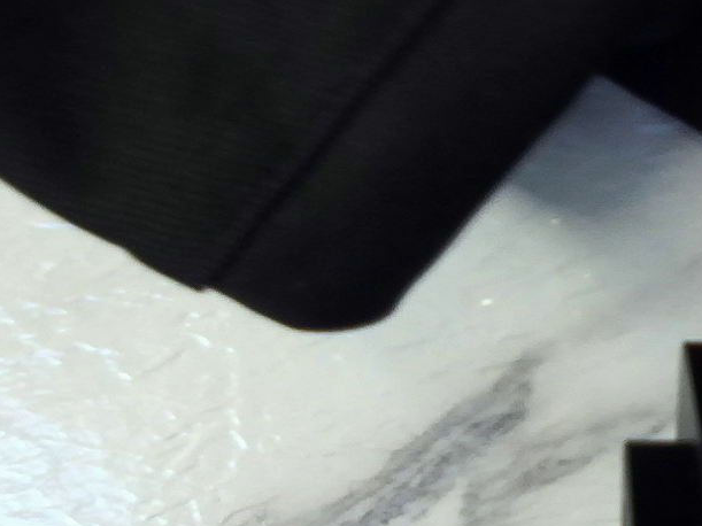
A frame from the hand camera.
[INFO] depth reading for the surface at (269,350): 215 mm.
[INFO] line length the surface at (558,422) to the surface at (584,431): 5 mm.
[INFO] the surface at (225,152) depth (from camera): 130 mm.
